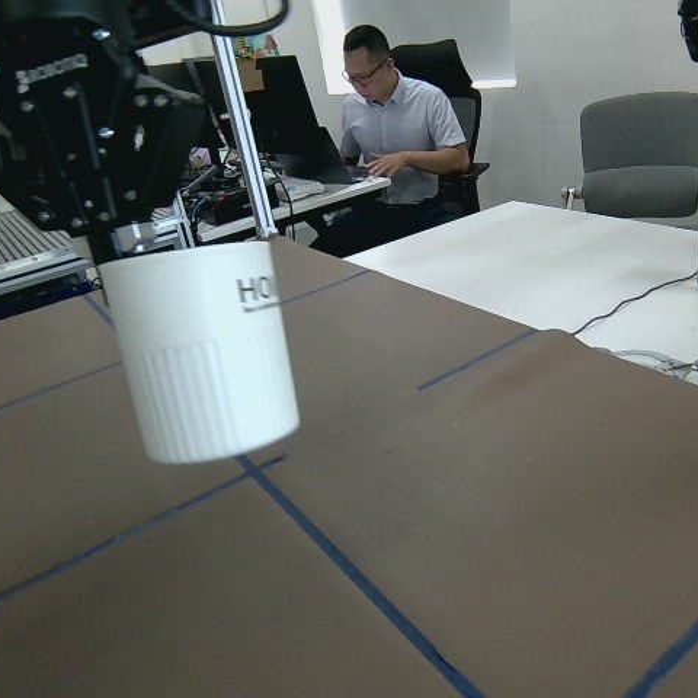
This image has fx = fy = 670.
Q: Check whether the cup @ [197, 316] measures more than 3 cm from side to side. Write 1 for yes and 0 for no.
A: 1
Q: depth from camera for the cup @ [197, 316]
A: 33.9 cm
